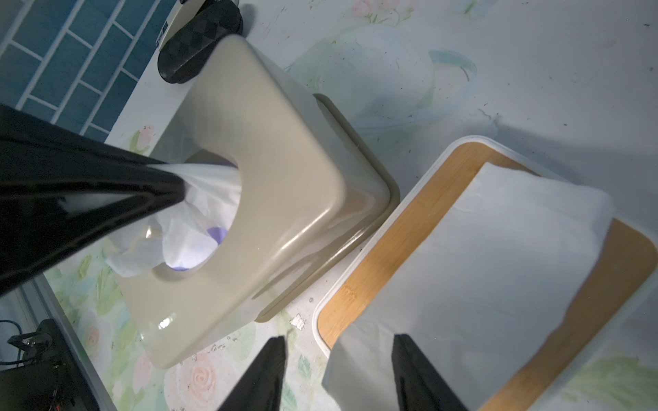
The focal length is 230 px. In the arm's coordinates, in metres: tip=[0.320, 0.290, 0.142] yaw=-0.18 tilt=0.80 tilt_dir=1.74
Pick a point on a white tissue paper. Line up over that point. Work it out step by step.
White tissue paper: pixel (478, 296)
Going straight down, the gripper lands at: (339, 339)
Offset right in the image ≈ 0.060 m
Offset up in the image ≈ 0.018 m
Image right, in the arm's axes = (cos(yaw), sin(yaw)) = (cos(-0.18), sin(-0.18)) = (0.984, -0.179)
Image up, in the arm's axes = (-sin(yaw), cos(yaw)) = (0.179, 0.984)
Move = offset right × image right + offset up × image up = 0.060 × (0.984, -0.179) + 0.018 × (0.179, 0.984) = (0.062, 0.007) m
Goal = tip + move = (0.320, 0.290) + (0.062, 0.007) = (0.382, 0.297) m
Distance to move = √(0.062² + 0.007²) = 0.062 m
Lined up already (within 0.02 m)? 0.062 ≥ 0.02, so no
